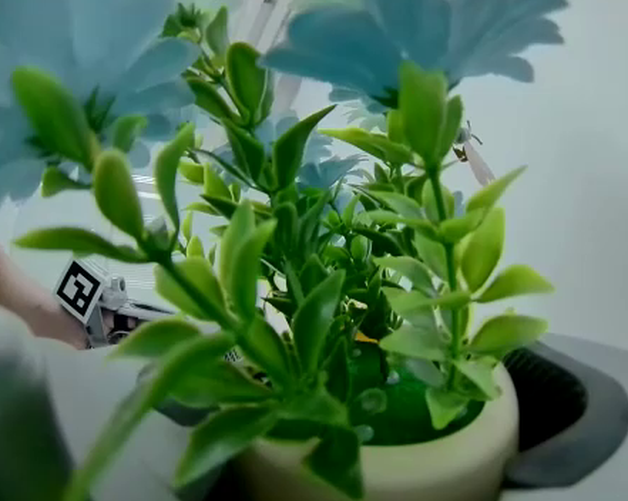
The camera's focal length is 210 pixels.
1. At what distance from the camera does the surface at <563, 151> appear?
roughly 14.4 centimetres
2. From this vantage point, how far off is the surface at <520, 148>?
roughly 20.3 centimetres
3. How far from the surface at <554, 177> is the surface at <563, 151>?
roughly 4.0 centimetres
